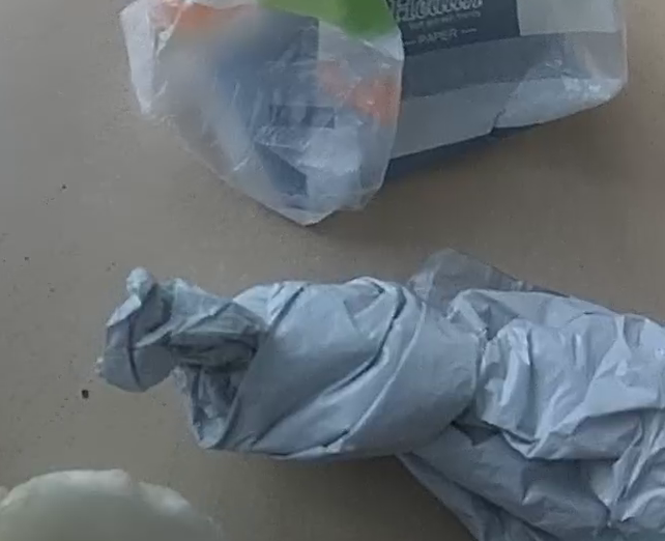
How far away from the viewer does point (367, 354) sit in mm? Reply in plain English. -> Roughly 151 mm.
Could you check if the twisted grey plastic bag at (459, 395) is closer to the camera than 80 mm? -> No
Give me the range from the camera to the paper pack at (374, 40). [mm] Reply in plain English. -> It's about 172 mm away.
